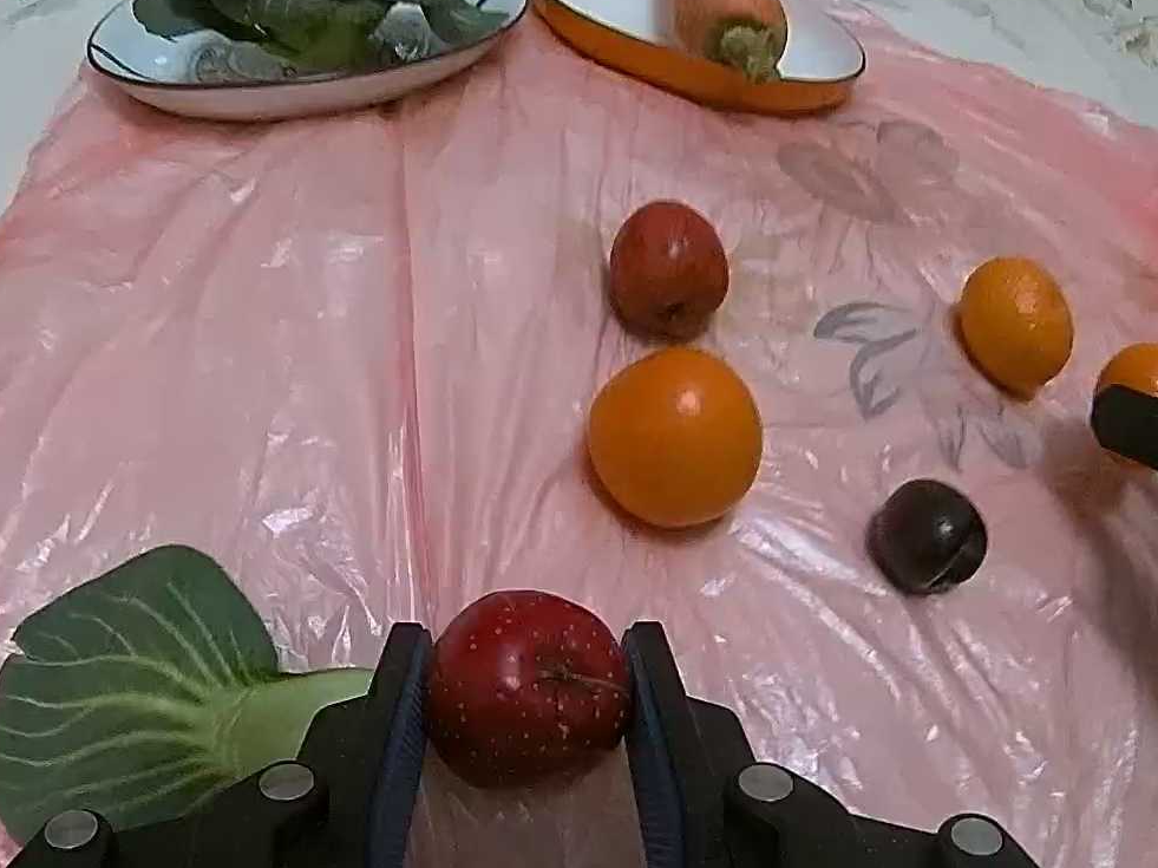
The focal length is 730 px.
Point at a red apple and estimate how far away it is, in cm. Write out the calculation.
Position in the image: (531, 686)
Endpoints: (430, 689), (630, 689)
Apparent size = 630 − 430 = 200 px
Actual size ≈ 2.8 cm
Distance from the camera = focal length × actual size / apparent size = 730 × 2.8 / 200 = 10.2 cm
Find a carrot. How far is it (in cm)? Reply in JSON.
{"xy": [728, 15], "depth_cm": 24.5}
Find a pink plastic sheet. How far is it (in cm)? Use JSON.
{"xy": [322, 357], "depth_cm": 15.9}
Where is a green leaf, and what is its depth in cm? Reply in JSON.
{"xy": [145, 692], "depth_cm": 10.8}
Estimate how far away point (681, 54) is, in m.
0.257
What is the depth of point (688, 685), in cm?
13.7
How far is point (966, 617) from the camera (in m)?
0.152
